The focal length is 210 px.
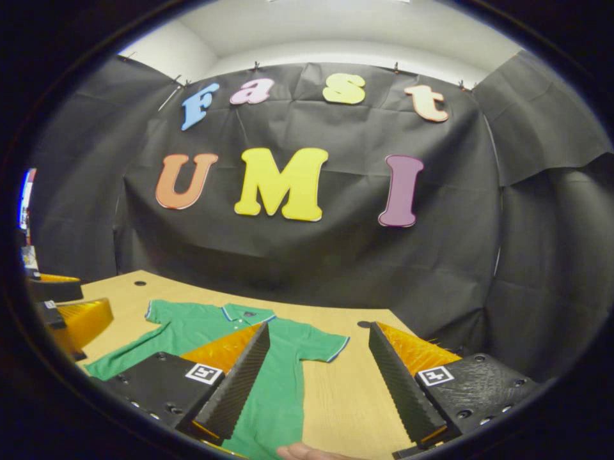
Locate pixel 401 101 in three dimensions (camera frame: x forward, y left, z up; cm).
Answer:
(70.5, -42.6, 69.9)

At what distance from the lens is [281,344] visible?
42.1cm

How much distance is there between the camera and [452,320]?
0.566 meters

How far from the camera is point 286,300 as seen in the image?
0.776 m

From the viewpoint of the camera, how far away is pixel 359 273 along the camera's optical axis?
737mm

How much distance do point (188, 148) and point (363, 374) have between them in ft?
3.885

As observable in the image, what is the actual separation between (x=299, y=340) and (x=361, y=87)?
1.179m

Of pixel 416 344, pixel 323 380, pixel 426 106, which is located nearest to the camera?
pixel 416 344

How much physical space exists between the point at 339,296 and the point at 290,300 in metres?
0.197

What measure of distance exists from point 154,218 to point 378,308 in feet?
3.595

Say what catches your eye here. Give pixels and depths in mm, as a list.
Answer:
- shirt [282, 377]: 295 mm

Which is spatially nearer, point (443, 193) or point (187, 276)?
point (443, 193)

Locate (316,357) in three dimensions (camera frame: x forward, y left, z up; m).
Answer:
(0.374, -0.016, -0.322)

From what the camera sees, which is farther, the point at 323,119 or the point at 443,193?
the point at 323,119

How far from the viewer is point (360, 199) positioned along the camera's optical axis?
0.708 meters

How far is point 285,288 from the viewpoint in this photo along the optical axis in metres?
0.773

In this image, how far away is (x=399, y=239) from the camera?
70.2 centimetres

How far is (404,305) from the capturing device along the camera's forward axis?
26.80 inches
